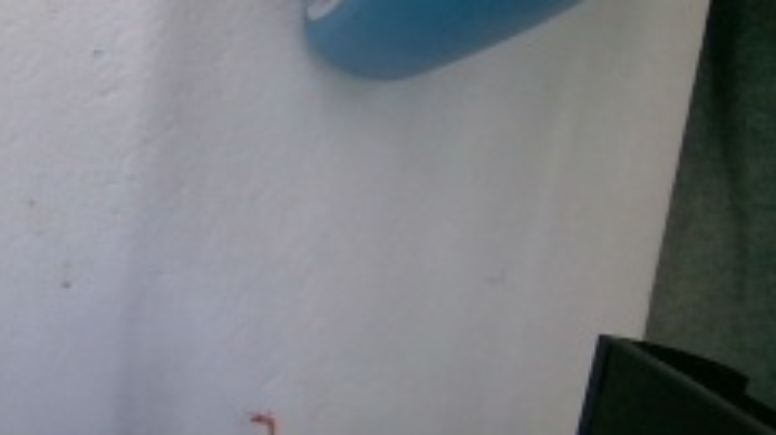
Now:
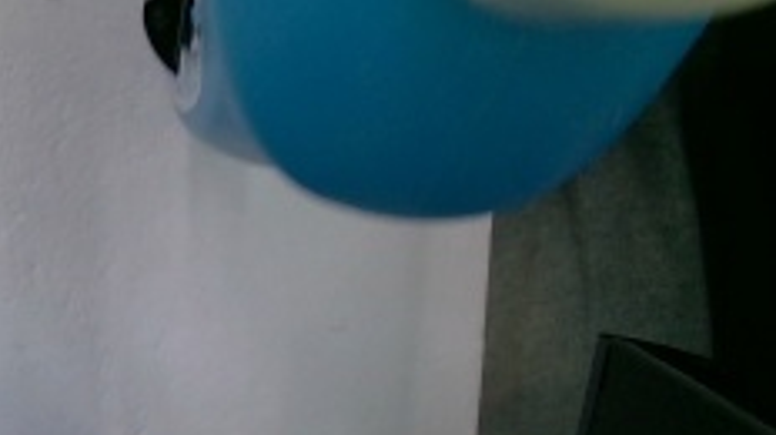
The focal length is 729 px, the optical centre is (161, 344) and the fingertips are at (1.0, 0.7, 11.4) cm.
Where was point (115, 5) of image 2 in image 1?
out of view
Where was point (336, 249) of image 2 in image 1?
[500, 187]
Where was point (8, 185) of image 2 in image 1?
[164, 95]
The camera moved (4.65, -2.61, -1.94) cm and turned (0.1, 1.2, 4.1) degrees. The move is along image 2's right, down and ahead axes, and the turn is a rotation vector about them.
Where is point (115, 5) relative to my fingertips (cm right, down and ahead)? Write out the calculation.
In image 1: out of view, so can't triangulate
Estimated depth ≈ 25.6 cm
Right of the camera = (x - centre x) · depth / focal length = (115 - 161) · 25.6 / 729 = -1.6 cm
Down from the camera = (y - centre y) · depth / focal length = (5 - 344) · 25.6 / 729 = -11.9 cm
From the fingertips = (right, down, depth) - fingertips = (-1.6, -11.9, 25.6) - (1.0, 0.7, 11.4) = (-2.6, -12.6, 14.2) cm
Between the fingers? no
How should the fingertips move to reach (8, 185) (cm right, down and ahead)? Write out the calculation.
In image 1: (164, 95)
Lens distortion: small
Without the rotation = (164, 95) rotated by (-0.1, -1.2, -4.1) degrees = (131, 97)
Disparity in x = 131 - 8 = 123 px
Pixels from centre = 131 - 161 = -30 px
Depth = (focal length · move right - pixels from centre · move ahead) / disparity = (729 · 4.65 - (-30) · (-1.94)) / 123 = (3389.85 - 58.2) / 123 = 3331.65 / 123 = 27.1 cm
Right of the camera = (x - centre x) · depth / focal length = (8 - 161) · 27.1 / 729 = -5.7 cm
Down from the camera = (y - centre y) · depth / focal length = (185 - 344) · 27.1 / 729 = -5.9 cm
From the fingertips = (right, down, depth) - fingertips = (-5.7, -5.9, 27.1) - (1.0, 0.7, 11.4) = (-6.7, -6.6, 15.7) cm
Between the fingers? no
